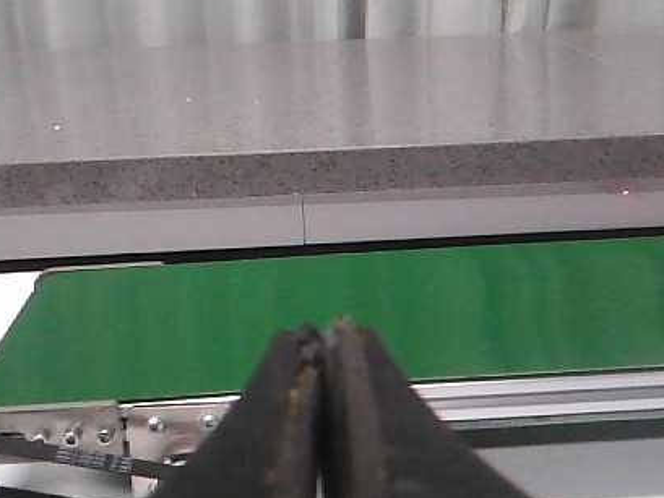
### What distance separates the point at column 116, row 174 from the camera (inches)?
25.3 in

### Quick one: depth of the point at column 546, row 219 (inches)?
27.1 in

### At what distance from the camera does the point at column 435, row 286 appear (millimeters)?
463 mm

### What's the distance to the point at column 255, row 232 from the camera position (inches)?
26.8 in

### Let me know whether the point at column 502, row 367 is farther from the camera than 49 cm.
No

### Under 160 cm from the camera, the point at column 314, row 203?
Yes

